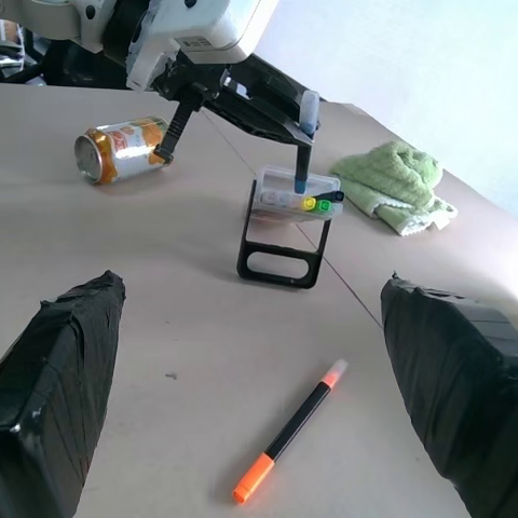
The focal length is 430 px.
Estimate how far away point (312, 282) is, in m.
0.372
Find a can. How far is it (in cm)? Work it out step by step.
Pixel: (121, 150)
Opposite edges: (118, 125), (128, 177)
Apparent size = sqrt((128 - 118)^2 + (177 - 125)^2) = 53 px
Actual size: about 5.5 cm
Depth = focal length * actual size / apparent size = 430 * 5.5 / 53 = 44.6 cm
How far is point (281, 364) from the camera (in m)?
0.322
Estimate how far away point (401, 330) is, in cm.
9.0
